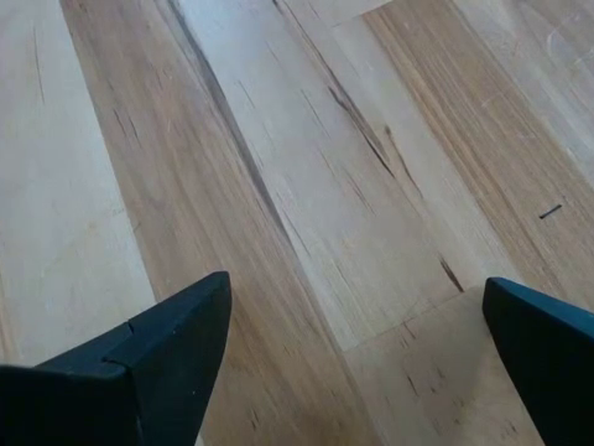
Depth estimate for the spot at pixel (494,302), please.
9.9 cm.

Checking: how far is the spot at pixel (93,348) from my camera right now?
6.4 cm.

I'd like the distance from the camera to the spot at pixel (14,186).
14.8 cm.

distance from camera to the spot at pixel (529,88)?
12.7 cm.

Which is more close to camera, the spot at pixel (285,390) or the spot at pixel (71,250)?
The spot at pixel (285,390).

Give me the range from the camera to the spot at pixel (38,330).
13.1 cm.

Q: distance between the spot at pixel (93,348) and the spot at pixel (71,250)?
8.5 cm.

